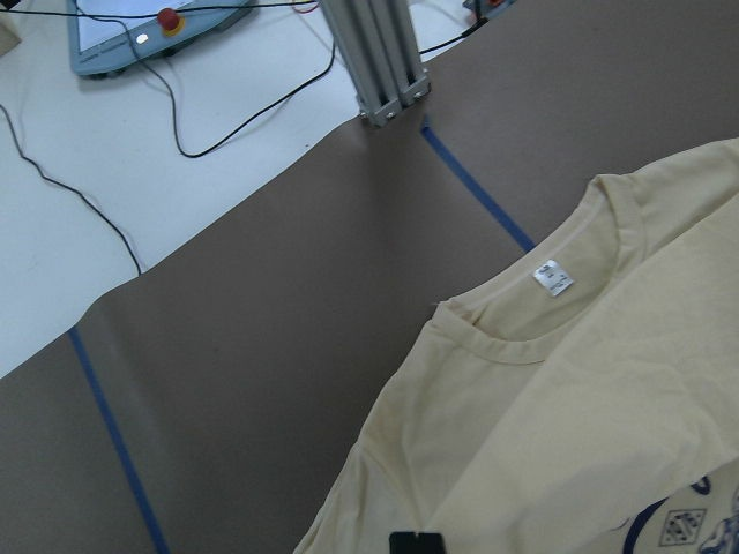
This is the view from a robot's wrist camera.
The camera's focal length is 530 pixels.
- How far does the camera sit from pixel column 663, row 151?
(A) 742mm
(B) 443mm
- (B)
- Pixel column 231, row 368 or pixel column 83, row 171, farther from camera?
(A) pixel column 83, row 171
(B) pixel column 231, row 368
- (A)
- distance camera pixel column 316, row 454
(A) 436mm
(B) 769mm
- (A)
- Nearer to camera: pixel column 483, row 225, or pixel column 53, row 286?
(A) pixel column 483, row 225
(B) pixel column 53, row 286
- (A)
